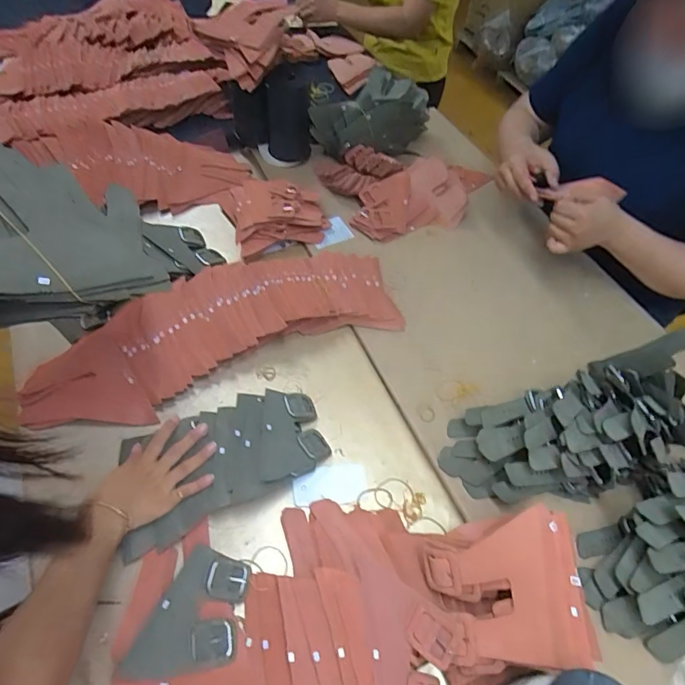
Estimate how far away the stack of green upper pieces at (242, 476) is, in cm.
61.3
